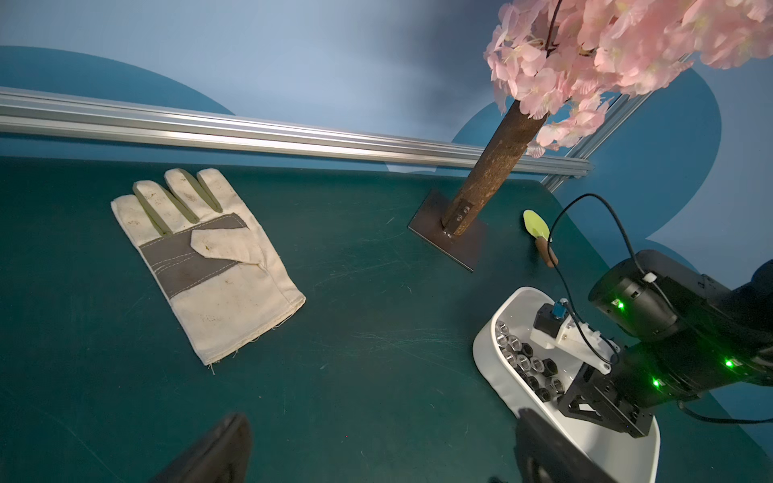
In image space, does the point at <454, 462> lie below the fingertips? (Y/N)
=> Y.
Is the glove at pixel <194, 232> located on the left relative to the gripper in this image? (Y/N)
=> Y
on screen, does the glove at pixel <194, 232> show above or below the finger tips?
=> The glove at pixel <194, 232> appears above the finger tips in the photo.
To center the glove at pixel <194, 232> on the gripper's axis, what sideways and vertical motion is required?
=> Move the gripper 23.2 centimetres to the left and 3.7 centimetres down.
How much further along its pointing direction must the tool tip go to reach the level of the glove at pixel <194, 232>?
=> Around 25.0 centimetres to go.
